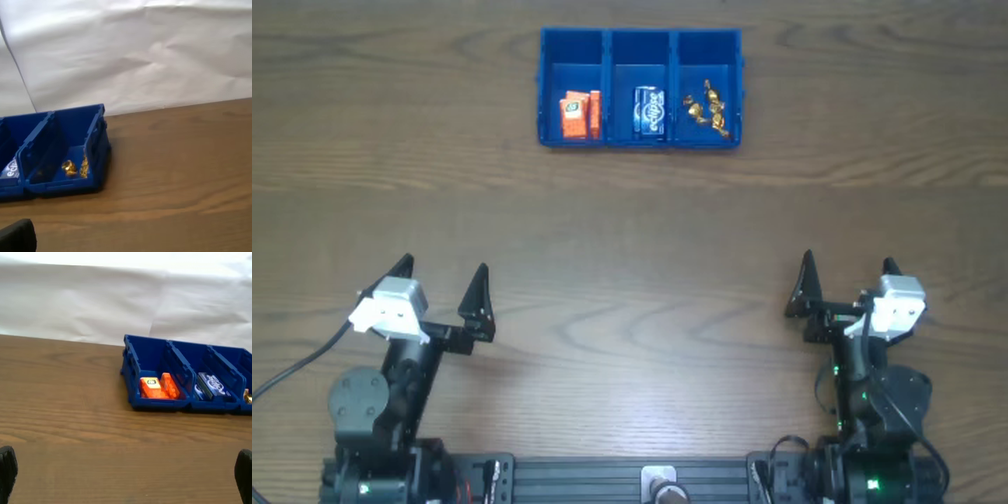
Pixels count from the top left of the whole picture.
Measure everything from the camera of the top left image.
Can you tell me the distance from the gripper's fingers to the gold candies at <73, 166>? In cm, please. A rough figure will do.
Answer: The distance from the fingertips to the gold candies at <73, 166> is 36cm.
